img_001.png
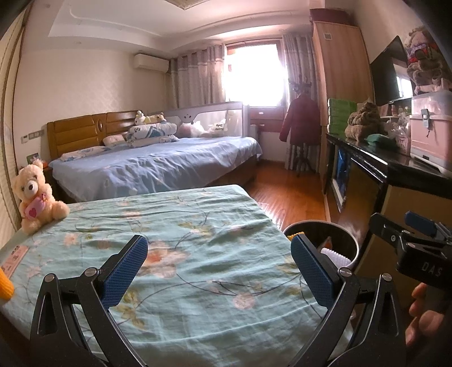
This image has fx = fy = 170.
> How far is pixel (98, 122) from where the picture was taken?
About 2080 millimetres.
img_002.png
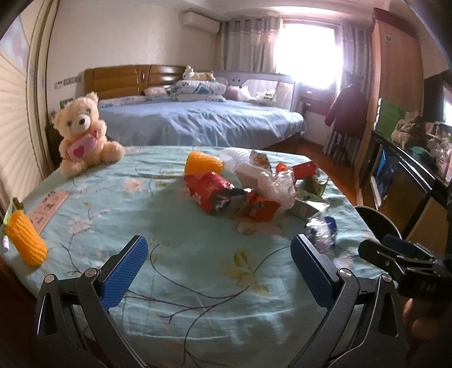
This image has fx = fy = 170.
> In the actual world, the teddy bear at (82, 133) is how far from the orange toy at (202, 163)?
My estimate is 317 millimetres.
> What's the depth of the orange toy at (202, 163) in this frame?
The orange toy at (202, 163) sits about 339 millimetres away.
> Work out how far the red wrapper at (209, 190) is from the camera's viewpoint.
273 millimetres from the camera.
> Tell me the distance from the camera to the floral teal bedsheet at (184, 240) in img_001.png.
Approximately 330 millimetres.
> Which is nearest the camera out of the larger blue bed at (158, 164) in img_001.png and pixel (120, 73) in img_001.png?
The larger blue bed at (158, 164) in img_001.png, I think.
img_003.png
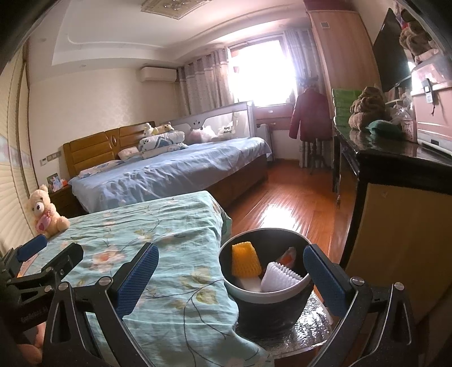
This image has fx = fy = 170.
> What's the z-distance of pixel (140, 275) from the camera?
Approximately 82 millimetres.
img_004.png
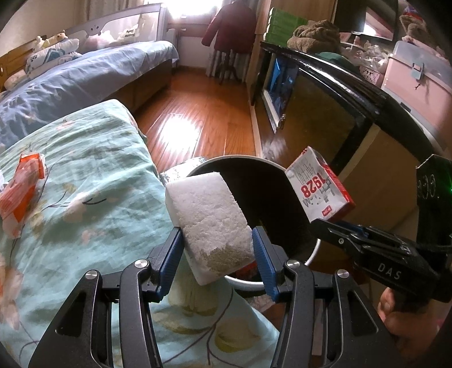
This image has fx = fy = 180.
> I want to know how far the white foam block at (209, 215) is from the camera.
The white foam block at (209, 215) sits about 119 millimetres away.
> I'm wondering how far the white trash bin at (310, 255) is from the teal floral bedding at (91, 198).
My estimate is 250 millimetres.
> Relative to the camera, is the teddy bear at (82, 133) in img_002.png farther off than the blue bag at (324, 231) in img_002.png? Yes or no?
Yes
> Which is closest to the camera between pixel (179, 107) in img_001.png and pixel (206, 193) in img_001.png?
Pixel (206, 193) in img_001.png sits closer.
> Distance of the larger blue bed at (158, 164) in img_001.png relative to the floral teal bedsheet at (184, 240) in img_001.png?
They're about 559 millimetres apart.
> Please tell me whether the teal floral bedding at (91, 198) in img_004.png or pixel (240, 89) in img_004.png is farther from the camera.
It would be pixel (240, 89) in img_004.png.
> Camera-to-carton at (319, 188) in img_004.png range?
164 millimetres.
